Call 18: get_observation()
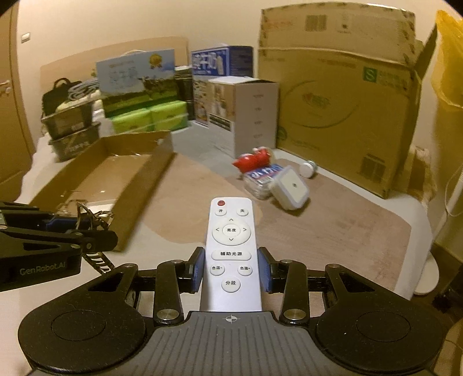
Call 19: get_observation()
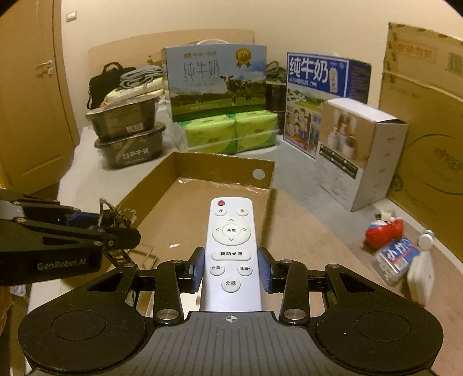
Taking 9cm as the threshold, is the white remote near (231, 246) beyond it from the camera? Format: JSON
{"result": true}
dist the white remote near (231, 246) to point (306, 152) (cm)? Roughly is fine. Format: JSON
{"result_cm": 49}
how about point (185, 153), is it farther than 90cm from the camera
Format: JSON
{"result": false}
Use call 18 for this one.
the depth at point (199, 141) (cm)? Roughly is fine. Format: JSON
{"result_cm": 61}
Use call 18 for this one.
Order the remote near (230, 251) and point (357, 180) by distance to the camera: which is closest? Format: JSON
{"result": "remote near (230, 251)"}
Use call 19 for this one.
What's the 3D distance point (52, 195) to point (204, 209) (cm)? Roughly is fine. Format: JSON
{"result_cm": 170}
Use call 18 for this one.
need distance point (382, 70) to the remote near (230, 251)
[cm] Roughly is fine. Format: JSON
{"result_cm": 40}
